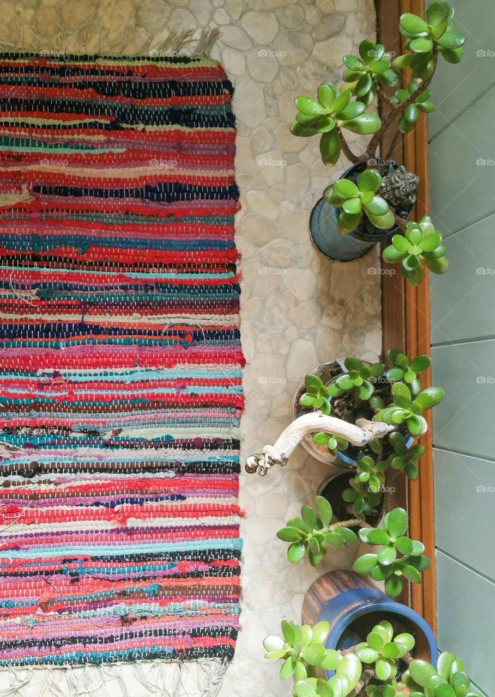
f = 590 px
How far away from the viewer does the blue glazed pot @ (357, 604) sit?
29 in.
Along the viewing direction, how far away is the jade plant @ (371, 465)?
29 in.
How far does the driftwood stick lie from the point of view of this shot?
26 in.
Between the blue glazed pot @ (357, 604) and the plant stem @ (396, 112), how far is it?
24 in.
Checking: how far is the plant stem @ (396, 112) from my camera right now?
27 in.
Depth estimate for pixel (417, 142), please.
33 in.
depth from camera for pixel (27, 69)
34 in.
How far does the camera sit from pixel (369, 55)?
27 in.
